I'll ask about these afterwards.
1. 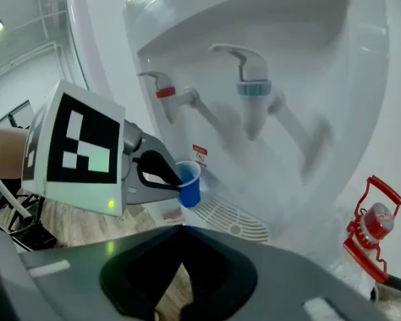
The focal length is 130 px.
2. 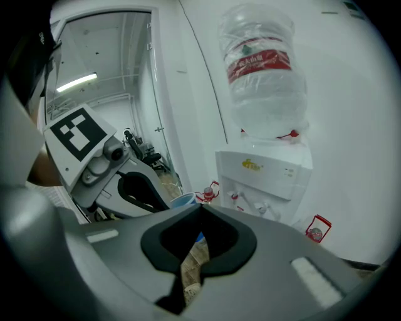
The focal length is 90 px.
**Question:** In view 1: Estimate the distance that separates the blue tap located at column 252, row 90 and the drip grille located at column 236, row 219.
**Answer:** 222 mm

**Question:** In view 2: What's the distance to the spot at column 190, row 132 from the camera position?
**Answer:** 772 mm

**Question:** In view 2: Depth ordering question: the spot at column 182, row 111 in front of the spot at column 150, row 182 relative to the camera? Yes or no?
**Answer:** no

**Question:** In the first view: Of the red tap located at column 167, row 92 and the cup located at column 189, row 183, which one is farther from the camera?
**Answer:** the cup

